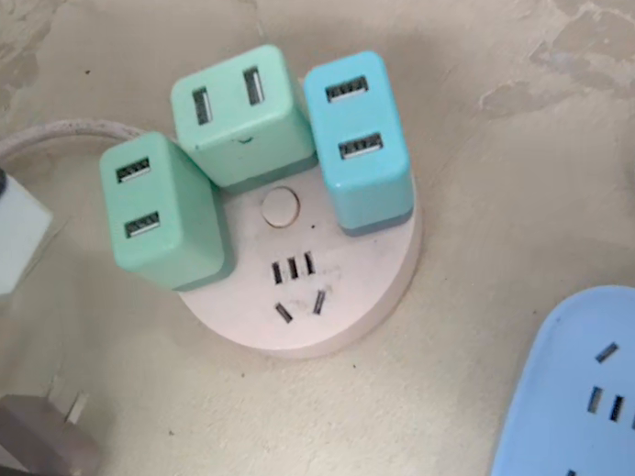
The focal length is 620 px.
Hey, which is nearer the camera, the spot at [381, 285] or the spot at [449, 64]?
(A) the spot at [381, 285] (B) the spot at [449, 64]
(A) the spot at [381, 285]

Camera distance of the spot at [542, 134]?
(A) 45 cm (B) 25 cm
(B) 25 cm

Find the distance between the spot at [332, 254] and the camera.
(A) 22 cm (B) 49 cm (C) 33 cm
(A) 22 cm

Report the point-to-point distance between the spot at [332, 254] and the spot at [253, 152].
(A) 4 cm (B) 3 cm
(A) 4 cm

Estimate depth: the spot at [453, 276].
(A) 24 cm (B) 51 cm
(A) 24 cm

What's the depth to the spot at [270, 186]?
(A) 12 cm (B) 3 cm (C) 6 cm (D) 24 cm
(D) 24 cm

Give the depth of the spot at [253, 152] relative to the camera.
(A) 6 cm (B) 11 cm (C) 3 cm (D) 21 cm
(D) 21 cm

